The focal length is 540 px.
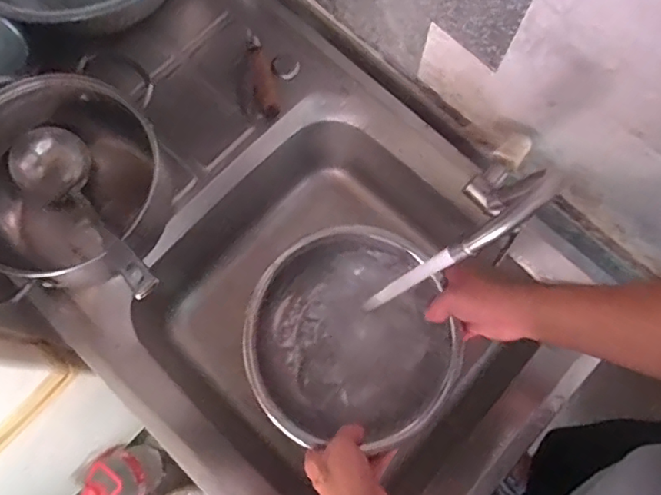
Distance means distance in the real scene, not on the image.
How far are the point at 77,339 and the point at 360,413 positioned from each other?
0.338 m

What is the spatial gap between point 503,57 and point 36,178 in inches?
21.78

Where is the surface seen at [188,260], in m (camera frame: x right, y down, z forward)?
(-0.211, 0.019, 0.799)

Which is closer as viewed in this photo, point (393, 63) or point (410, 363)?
point (410, 363)

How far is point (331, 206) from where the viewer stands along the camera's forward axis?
0.836 metres

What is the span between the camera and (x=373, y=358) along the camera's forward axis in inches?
24.52

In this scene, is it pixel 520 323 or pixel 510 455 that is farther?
pixel 510 455

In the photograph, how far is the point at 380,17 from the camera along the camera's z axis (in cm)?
66.5

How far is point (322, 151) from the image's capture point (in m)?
0.802

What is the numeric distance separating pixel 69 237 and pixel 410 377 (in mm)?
459

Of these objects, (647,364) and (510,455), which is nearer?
(647,364)

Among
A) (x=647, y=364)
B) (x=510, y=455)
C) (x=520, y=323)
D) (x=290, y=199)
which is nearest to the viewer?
(x=647, y=364)

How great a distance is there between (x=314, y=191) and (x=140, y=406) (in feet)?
1.301

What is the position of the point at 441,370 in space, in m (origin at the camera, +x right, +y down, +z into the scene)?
(0.127, 0.141, 0.616)

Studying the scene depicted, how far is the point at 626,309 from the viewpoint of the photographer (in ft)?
1.472

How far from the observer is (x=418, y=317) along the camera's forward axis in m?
0.628

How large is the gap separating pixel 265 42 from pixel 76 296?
1.394 ft

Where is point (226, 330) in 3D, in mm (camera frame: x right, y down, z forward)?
(-157, 125, 810)

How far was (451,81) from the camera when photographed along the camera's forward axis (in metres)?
0.652

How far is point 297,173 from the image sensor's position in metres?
0.819

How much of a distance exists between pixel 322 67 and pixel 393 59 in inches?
3.79

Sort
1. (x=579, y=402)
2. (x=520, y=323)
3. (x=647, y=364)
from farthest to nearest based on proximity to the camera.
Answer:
(x=579, y=402), (x=520, y=323), (x=647, y=364)

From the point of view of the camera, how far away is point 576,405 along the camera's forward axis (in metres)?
0.959
